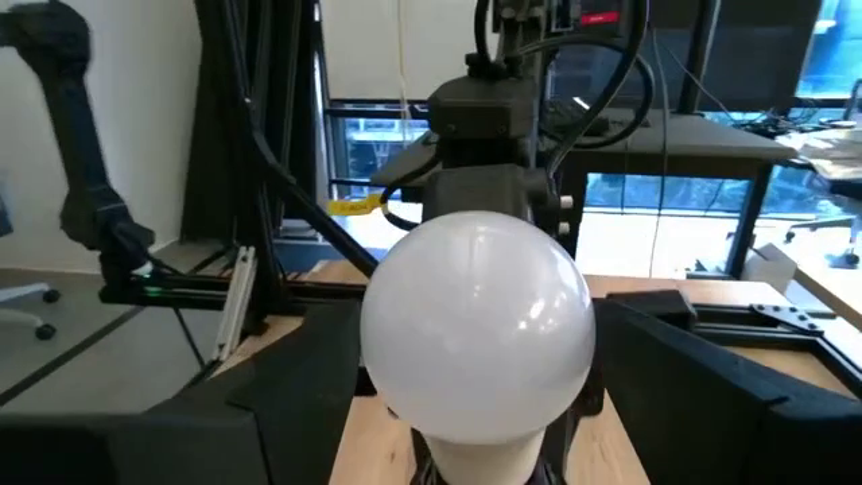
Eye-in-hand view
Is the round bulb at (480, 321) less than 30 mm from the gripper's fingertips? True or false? true
